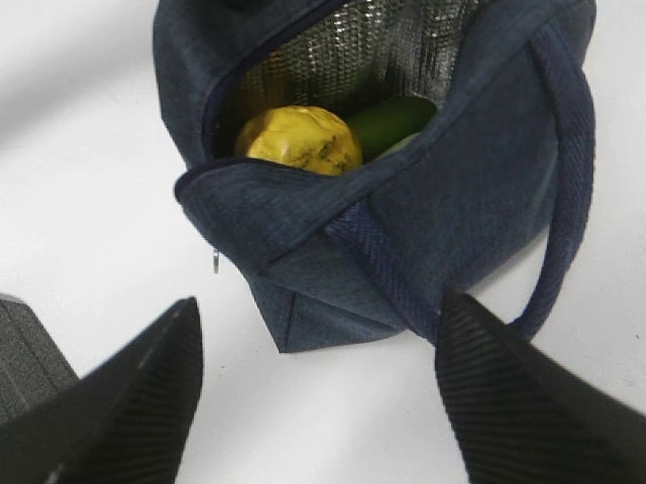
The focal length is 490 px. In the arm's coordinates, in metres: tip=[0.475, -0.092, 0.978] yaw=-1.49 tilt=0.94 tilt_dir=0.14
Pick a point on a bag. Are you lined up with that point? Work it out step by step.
Bag: at (404, 232)
Spot straight below the gripper: (340, 433)
Gap right in the picture ~ 0.030 m
Gap up in the picture ~ 0.054 m
Picture right, in the arm's axes = (cos(yaw), sin(yaw)) = (cos(-1.49), sin(-1.49)) = (0.081, -0.997)
Picture up, in the arm's axes = (-sin(yaw), cos(yaw)) = (0.997, 0.081)
Move = gap right * picture right + gap up * picture up = 0.030 * (0.081, -0.997) + 0.054 * (0.997, 0.081) = (0.056, -0.026) m
Goal = tip + move = (0.475, -0.092) + (0.056, -0.026) = (0.531, -0.118) m
Distance to move = sqrt(0.056**2 + (-0.026)**2) = 0.062 m
Lined up (within 0.02 m)? 0.062 >= 0.02, so no
